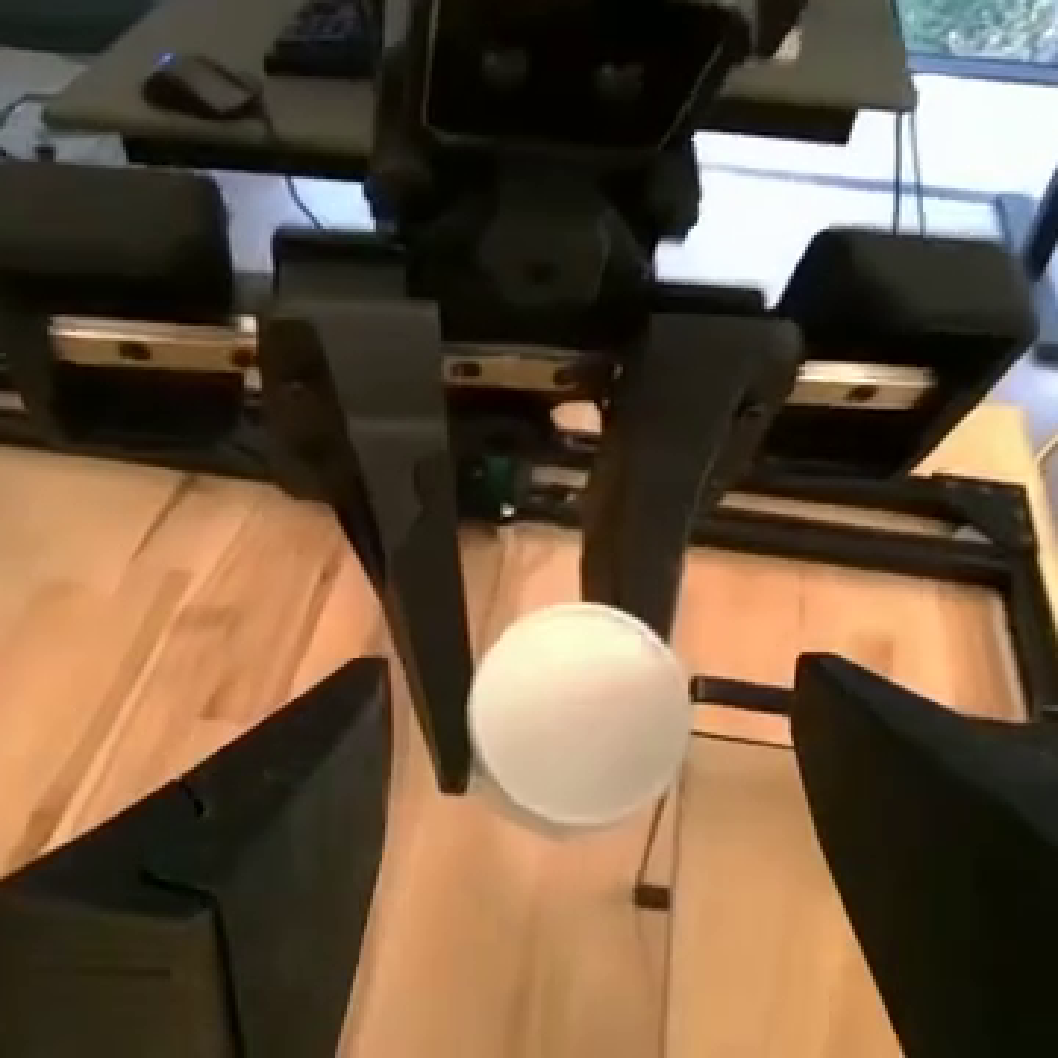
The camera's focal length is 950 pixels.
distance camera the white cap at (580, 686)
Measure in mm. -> 111 mm or so.
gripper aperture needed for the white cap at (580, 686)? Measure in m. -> It's about 0.026 m across.
